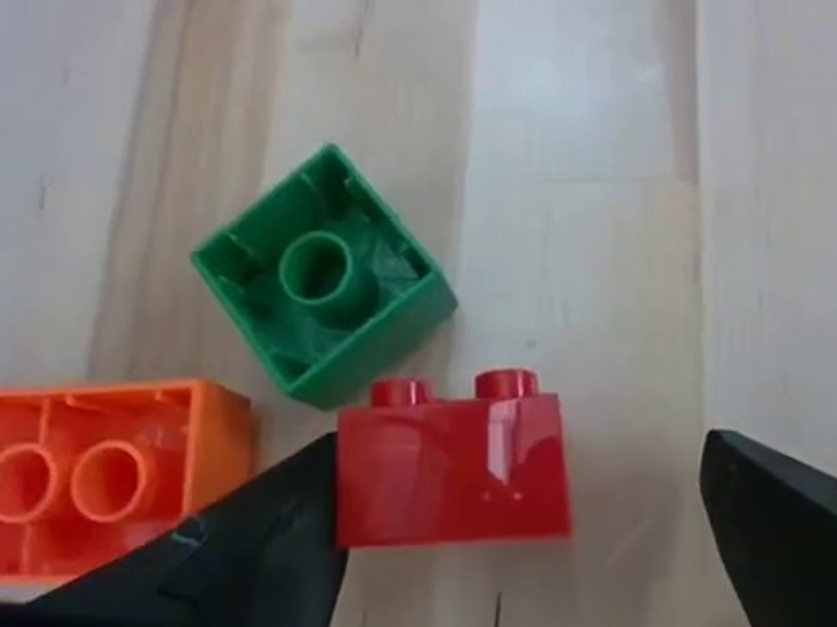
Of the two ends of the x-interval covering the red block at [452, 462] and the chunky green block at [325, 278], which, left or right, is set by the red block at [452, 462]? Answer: right
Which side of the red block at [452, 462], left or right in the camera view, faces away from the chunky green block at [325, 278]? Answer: right
